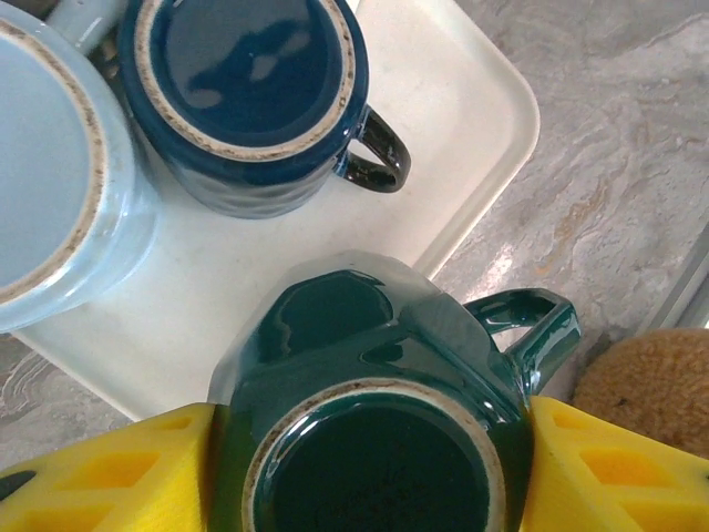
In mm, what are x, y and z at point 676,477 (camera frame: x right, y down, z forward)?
(46, 31, 63)

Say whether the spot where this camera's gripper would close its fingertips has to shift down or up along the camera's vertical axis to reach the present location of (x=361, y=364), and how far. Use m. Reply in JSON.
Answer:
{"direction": "up", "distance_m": 0.018}

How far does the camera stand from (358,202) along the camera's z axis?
236 mm

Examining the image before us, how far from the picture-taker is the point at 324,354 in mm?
78

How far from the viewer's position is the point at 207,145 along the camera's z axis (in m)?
0.138

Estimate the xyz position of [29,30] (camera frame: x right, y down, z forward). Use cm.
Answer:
(-9.8, -7.0, 12.7)

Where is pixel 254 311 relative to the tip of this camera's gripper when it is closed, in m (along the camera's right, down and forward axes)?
(-0.056, -0.012, 0.131)

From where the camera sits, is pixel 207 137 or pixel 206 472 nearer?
pixel 206 472

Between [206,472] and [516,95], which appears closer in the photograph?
[206,472]

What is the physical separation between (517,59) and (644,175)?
0.115 meters

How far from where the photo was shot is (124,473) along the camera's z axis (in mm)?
65

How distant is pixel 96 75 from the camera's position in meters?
0.134

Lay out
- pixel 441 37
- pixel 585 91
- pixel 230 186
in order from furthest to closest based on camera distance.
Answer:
pixel 585 91 > pixel 441 37 > pixel 230 186

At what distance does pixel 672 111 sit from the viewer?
0.288 meters

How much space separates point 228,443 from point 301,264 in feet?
0.506

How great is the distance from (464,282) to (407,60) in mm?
129

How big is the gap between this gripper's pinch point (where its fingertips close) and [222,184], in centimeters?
9.7

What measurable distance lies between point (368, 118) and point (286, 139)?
3.6cm

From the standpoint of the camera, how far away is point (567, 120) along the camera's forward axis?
0.269 m

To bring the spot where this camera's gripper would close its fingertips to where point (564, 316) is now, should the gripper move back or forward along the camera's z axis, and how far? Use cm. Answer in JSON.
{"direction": "forward", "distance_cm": 4.6}

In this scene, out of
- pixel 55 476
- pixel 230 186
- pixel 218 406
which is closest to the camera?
pixel 55 476

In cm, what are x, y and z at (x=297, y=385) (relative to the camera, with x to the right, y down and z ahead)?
(-1.1, 2.0, 7.4)

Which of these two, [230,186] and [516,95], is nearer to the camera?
[230,186]

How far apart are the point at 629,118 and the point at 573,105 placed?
44 millimetres

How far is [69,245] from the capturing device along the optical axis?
0.128 metres

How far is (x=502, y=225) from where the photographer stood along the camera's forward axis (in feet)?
0.850

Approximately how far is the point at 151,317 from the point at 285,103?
0.425ft
